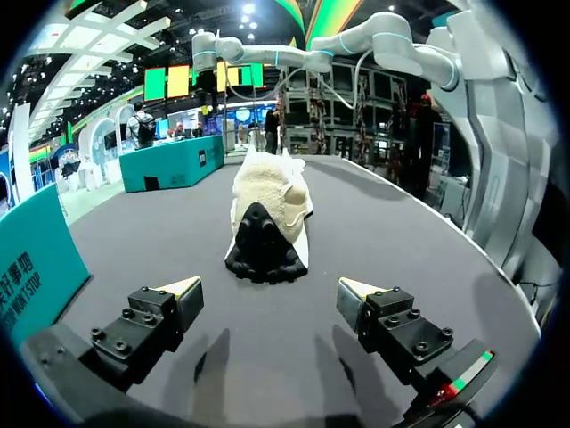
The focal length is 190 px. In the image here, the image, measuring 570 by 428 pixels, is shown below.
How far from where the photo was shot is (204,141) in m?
0.589

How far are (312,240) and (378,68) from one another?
9.947 ft

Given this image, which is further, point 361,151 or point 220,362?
point 361,151

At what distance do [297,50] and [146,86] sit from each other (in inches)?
225.04

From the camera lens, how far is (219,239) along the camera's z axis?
260mm

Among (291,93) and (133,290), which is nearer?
(133,290)

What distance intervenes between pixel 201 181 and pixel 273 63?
592 mm

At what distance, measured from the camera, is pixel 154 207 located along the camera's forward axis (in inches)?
15.18

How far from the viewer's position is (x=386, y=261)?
20.0 centimetres

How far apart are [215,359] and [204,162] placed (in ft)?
1.998

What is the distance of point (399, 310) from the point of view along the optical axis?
0.215 feet

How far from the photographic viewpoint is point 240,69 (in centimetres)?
199.9

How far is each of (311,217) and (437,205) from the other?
2.212 meters

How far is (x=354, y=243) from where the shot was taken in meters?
0.240

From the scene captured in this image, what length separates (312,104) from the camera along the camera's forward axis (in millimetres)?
2135

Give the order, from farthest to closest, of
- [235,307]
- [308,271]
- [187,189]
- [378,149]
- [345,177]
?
1. [378,149]
2. [345,177]
3. [187,189]
4. [308,271]
5. [235,307]

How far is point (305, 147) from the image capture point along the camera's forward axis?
243.4cm

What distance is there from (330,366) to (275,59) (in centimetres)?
90.6

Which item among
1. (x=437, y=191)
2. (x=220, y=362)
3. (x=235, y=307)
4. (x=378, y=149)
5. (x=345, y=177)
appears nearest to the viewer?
(x=220, y=362)

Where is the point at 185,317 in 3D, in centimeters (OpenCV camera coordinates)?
(-4.8, 5.5, 7.9)

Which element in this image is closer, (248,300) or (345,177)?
(248,300)

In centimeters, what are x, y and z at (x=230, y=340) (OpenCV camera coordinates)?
(-3.8, 10.1, 12.1)

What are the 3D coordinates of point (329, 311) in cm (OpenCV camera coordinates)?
(4.5, 8.8, 14.6)
